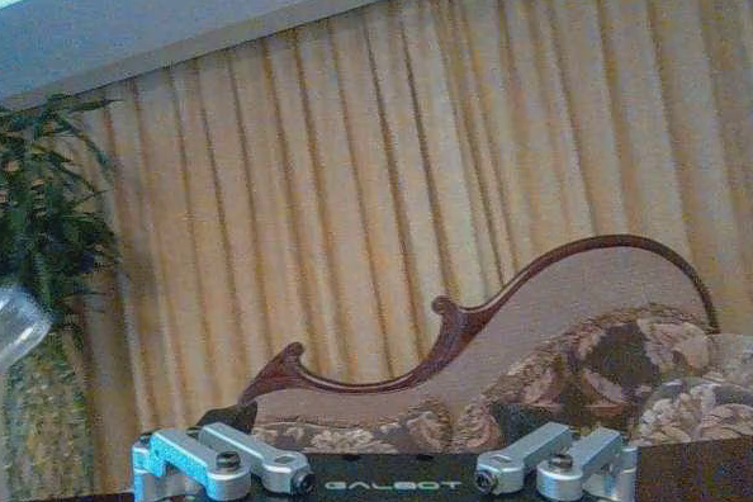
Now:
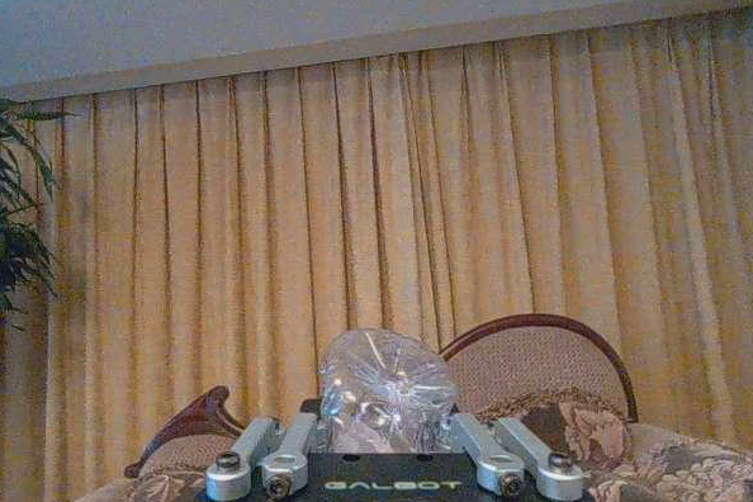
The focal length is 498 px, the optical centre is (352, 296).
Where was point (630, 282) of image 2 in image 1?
[698, 192]
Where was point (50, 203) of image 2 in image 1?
[109, 190]
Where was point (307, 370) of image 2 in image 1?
[372, 320]
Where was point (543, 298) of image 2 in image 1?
[604, 219]
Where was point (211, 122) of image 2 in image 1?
[247, 88]
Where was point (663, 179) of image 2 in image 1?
[729, 76]
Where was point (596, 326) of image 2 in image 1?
[665, 239]
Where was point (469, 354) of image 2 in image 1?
[535, 284]
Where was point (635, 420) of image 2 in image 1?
[718, 330]
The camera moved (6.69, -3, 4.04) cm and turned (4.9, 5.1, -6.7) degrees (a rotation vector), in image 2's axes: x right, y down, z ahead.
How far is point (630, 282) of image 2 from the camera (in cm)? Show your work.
Same point in image 1: (698, 192)
Lens distortion: small
Corrected for the turn = (698, 192) rotated by (-4.9, -5.1, 6.7) degrees = (639, 276)
Disparity in x = 639 - 630 = 9 px, too small to triangulate
Depth: about 209.8 cm
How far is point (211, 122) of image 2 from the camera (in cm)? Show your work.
Same point in image 1: (247, 88)
Lens distortion: small
Corrected for the turn = (247, 88) rotated by (-4.9, -5.1, 6.7) degrees = (227, 120)
Disparity in x = 227 - 211 = 16 px
Pixels from centre = 227 - 352 = -125 px
Depth = (focal length * move right - pixels from centre * move ahead) / disparity = (498 * 6.69 - (-125) * 4.04) / 16 = (3331.62 - (-505)) / 16 = 3836.62 / 16 = 239.8 cm
